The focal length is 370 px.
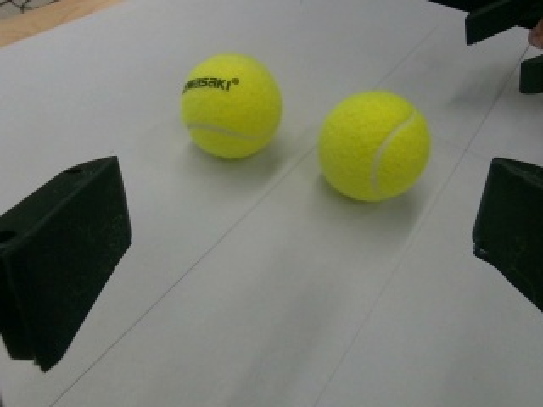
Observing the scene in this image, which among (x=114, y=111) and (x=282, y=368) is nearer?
(x=282, y=368)

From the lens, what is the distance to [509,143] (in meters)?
0.286

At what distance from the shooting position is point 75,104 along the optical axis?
0.289 m

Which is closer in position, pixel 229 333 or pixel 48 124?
pixel 229 333

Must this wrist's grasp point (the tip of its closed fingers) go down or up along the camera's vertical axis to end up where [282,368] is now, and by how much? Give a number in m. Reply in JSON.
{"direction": "down", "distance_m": 0.082}

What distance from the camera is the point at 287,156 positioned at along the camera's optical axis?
26.4 centimetres

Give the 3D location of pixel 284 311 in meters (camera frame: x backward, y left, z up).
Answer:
(-0.190, -0.007, -0.056)

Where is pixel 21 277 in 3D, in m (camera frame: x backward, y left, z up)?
(-0.060, 0.041, -0.012)

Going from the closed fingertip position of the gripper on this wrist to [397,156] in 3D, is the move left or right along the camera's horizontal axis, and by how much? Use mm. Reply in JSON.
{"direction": "right", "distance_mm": 61}

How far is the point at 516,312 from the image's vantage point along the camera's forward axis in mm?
194

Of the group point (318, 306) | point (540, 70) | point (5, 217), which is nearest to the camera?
point (5, 217)

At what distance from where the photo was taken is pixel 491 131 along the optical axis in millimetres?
295

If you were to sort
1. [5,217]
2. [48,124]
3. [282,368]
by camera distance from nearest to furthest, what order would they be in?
[5,217], [282,368], [48,124]

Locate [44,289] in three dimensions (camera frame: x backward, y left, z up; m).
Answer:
(-0.065, 0.040, -0.015)

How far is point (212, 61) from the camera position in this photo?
22.4 cm

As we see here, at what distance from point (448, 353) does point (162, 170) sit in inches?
7.89

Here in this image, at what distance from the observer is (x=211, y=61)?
22.5 centimetres

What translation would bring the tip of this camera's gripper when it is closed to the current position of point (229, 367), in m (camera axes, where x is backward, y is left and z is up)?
(-0.063, 0.026, -0.081)

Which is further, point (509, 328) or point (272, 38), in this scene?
point (272, 38)

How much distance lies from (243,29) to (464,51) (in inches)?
9.12

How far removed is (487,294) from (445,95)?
0.196 m

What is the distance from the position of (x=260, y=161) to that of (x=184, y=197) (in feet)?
0.195

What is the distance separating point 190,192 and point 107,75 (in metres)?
0.156

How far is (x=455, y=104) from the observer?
0.317 m

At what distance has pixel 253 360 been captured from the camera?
0.569 ft

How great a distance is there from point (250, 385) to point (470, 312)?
0.122 meters

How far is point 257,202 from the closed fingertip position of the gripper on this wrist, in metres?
0.129
